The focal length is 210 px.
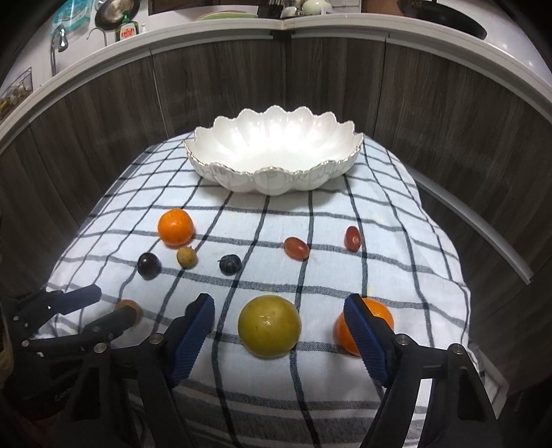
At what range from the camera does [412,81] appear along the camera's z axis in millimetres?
309

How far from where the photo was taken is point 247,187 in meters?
0.255

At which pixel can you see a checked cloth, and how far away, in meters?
[396, 269], 0.199 meters

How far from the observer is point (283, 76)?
0.610 meters

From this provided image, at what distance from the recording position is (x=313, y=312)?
177 mm

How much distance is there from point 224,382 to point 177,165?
382mm

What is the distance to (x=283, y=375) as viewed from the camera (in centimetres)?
13.9

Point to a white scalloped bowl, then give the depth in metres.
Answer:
(272, 151), 0.380 metres

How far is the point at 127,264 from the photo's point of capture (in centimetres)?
21.3

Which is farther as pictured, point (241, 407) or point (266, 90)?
point (266, 90)

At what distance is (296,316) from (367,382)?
80mm

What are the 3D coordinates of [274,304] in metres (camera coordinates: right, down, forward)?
(-0.003, 0.047, 0.141)

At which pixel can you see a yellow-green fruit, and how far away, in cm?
(270, 326), 13.1 cm

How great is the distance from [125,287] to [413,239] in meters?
0.343

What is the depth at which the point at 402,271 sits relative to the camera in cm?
19.6

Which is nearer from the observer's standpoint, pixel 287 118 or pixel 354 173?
pixel 354 173

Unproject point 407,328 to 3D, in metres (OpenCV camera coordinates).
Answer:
(0.111, 0.079, 0.146)

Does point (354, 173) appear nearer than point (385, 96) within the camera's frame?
Yes

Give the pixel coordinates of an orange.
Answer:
(381, 313)

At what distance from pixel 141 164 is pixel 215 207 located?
0.913 ft

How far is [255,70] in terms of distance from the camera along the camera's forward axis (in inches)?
21.24
